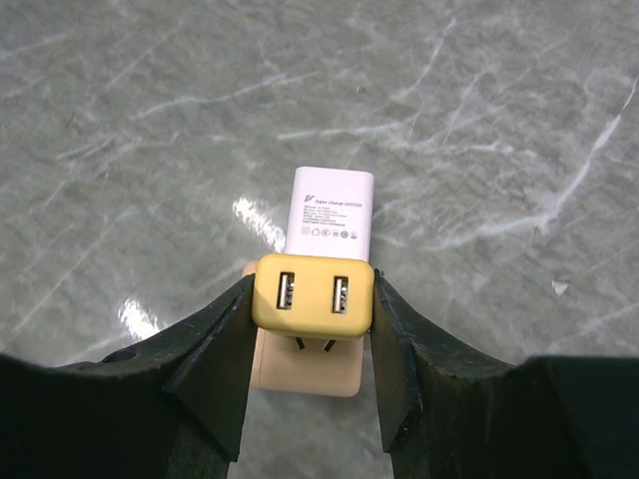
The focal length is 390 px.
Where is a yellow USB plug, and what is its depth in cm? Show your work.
Location: (312, 291)
Opposite edges: (310, 337), (316, 257)
Size in the image = sqrt((316 - 310)^2 + (337 - 257)^2) = 80 px
Actual size ≈ 2.7 cm
Distance from the camera = focal length * actual size / size in the image = 390 * 2.7 / 80 = 13.2 cm
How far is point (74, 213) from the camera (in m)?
0.25
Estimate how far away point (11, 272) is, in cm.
24.0
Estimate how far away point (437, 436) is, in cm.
6.0
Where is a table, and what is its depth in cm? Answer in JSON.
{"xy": [499, 120], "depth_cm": 26.1}
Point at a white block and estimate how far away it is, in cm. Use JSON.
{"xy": [333, 212], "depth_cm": 21.4}
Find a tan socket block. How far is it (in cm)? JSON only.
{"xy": [305, 371], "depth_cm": 17.6}
